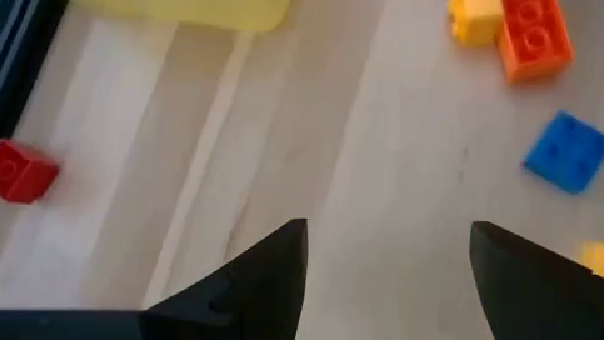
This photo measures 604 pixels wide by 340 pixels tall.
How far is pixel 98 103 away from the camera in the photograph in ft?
0.995

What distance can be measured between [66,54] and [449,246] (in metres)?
0.306

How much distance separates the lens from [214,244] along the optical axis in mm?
260

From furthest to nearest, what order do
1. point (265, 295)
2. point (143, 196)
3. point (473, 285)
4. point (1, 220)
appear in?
1. point (1, 220)
2. point (143, 196)
3. point (473, 285)
4. point (265, 295)

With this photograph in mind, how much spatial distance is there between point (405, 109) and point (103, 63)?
8.75 inches

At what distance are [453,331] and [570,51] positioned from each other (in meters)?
0.165

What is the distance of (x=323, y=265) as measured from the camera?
9.41 inches

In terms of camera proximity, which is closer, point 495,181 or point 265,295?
point 265,295

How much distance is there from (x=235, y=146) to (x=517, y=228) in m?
0.178

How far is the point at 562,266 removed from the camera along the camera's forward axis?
7.2cm

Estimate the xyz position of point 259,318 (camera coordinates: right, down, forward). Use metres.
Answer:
(-0.007, 0.025, 0.069)

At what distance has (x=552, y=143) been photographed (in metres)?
0.201

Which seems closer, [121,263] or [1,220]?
[121,263]

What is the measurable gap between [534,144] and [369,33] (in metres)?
0.123

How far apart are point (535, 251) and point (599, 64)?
0.204 metres

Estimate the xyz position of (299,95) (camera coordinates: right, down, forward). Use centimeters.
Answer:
(-0.1, -4.8, 26.4)

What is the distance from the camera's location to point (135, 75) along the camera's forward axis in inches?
11.81

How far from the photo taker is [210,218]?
26.4 centimetres

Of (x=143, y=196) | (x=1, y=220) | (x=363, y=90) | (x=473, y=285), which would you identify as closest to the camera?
(x=473, y=285)

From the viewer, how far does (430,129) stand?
0.238 m

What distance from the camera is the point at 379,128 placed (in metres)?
0.246

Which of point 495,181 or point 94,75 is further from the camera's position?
point 94,75

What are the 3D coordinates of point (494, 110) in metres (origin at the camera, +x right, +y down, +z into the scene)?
(0.114, -0.035, 0.230)
